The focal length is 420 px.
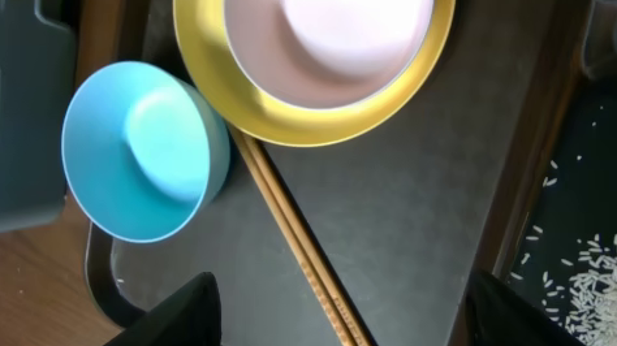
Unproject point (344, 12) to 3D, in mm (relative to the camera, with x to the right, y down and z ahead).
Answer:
(23, -103, 264)

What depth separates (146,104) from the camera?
0.321m

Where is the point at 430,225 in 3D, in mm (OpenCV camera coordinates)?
(79, 34, 270)

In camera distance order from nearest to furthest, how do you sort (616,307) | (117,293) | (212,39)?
1. (616,307)
2. (212,39)
3. (117,293)

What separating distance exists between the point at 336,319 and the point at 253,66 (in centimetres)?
17.9

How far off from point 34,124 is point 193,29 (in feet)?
0.500

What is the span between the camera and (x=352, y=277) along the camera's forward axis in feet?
0.962

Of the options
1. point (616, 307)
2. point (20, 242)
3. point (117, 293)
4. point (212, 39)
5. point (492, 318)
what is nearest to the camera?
point (492, 318)

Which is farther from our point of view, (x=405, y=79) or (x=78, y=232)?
(x=78, y=232)

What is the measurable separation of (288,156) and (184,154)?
0.082m

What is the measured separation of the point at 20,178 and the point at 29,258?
102 mm

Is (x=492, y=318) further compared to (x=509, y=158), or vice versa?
(x=509, y=158)

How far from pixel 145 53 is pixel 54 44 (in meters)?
0.072

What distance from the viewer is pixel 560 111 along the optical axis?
9.20 inches

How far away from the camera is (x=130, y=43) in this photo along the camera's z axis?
0.328 m

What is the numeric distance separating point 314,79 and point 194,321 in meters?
0.211

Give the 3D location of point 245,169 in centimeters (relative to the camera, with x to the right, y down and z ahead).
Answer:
(-4.5, -0.3, 31.1)

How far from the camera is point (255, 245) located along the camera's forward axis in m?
0.316

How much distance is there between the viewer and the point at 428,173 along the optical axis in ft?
0.872

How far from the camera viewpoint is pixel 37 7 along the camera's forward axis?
1.038 feet

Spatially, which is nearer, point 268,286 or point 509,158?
point 509,158

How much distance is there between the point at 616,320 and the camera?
237 millimetres

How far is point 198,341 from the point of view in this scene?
87mm
